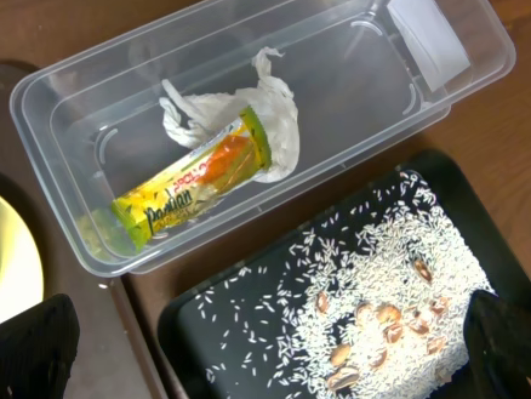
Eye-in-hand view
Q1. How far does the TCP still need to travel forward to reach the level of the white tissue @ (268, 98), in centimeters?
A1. Roughly 25.1 centimeters ahead of the tips.

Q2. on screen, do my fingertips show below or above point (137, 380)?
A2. In the image, the fingertips are above point (137, 380).

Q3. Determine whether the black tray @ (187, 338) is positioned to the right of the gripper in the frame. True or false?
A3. false

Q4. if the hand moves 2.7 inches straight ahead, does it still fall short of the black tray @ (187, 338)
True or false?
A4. true

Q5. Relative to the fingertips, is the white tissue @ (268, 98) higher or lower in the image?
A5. In the image, the white tissue @ (268, 98) appears higher than the fingertips.

